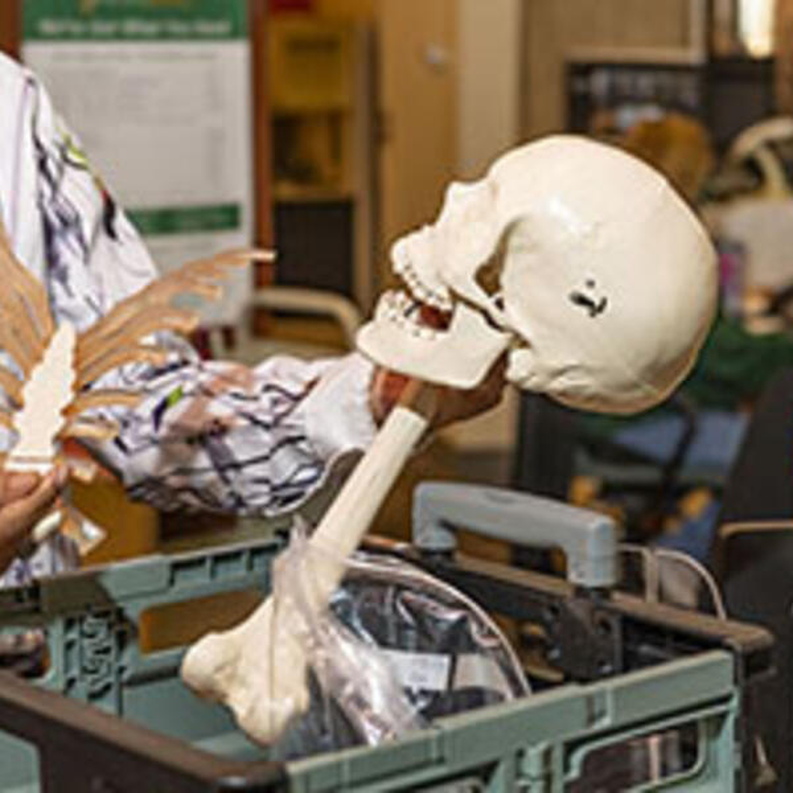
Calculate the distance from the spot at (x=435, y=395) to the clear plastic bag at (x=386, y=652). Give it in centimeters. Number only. 16
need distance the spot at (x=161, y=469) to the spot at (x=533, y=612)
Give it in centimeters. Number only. 39
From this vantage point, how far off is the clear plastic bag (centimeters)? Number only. 177
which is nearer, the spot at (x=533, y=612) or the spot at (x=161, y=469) spot at (x=533, y=612)
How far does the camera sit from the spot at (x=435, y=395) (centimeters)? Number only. 178
